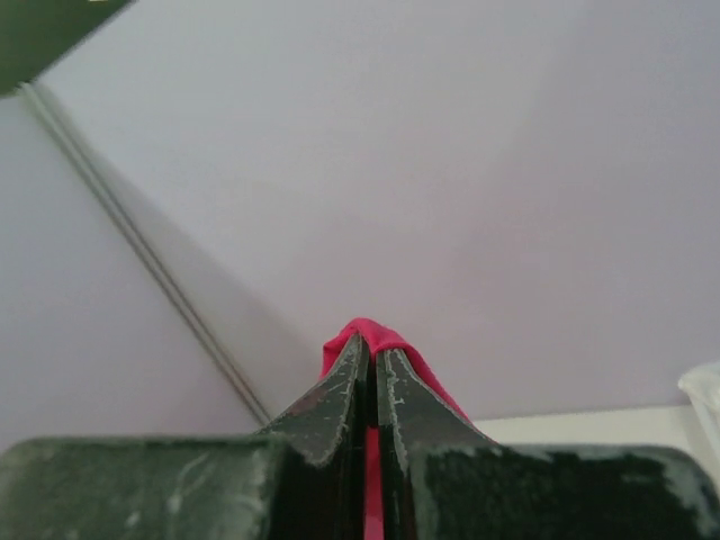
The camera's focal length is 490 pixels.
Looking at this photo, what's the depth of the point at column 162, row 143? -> That's 91.0 cm.
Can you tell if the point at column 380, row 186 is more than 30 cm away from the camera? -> Yes
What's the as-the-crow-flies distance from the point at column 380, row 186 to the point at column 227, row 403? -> They're about 68.4 cm apart.
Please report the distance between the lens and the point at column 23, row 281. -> Maybe 85.5 cm.
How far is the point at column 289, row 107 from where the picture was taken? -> Somewhere near 77.1 cm.
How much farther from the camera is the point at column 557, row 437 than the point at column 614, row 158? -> Just about 21.4 cm.
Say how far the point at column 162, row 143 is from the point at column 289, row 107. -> Close to 28.8 cm.
